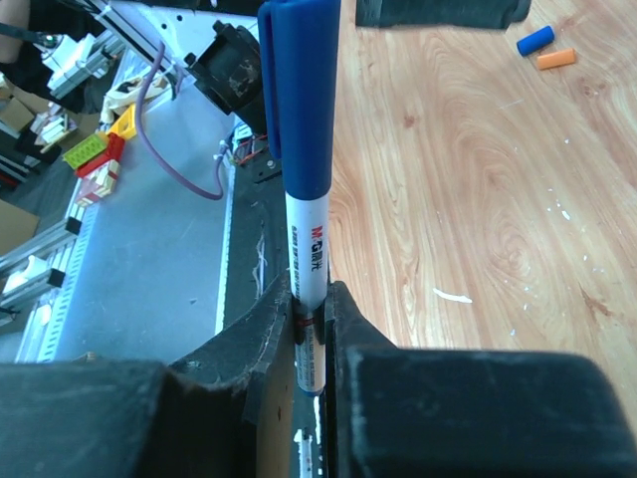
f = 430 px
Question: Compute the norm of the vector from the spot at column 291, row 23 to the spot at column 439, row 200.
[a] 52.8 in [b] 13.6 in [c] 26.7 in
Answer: [b] 13.6 in

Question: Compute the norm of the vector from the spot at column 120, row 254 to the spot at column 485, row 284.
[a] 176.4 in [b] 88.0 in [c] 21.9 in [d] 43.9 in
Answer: [c] 21.9 in

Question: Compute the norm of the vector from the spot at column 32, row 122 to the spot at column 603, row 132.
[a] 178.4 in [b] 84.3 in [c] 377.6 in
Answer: [a] 178.4 in

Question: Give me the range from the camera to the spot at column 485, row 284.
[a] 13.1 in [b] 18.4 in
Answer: [a] 13.1 in

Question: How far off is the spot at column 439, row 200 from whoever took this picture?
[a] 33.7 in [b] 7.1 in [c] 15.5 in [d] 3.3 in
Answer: [c] 15.5 in

